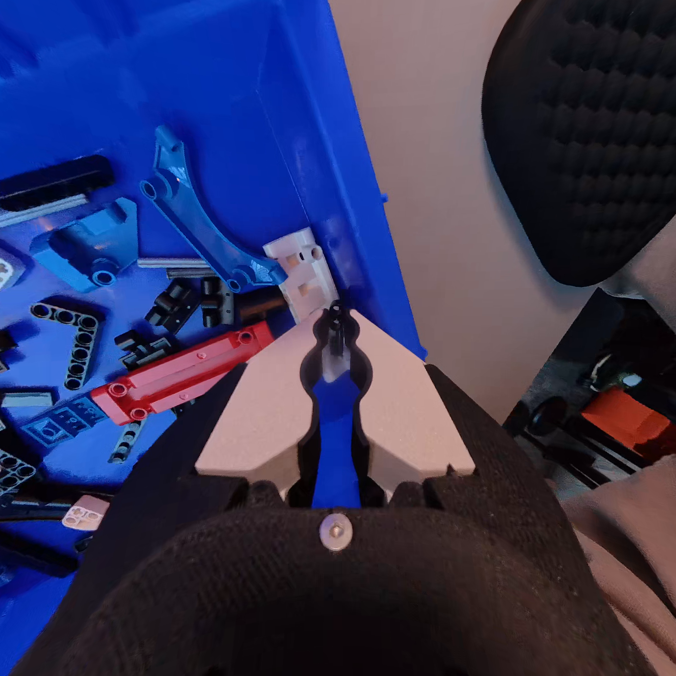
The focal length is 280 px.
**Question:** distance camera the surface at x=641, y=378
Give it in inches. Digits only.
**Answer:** 52.5

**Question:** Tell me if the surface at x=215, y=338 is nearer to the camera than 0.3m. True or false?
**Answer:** true

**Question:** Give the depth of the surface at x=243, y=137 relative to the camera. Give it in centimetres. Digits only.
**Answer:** 12.3

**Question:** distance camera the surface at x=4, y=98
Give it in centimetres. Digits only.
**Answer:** 7.1

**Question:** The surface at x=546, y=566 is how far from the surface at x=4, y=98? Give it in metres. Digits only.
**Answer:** 0.158

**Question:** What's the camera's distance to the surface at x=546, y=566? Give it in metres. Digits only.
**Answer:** 0.049

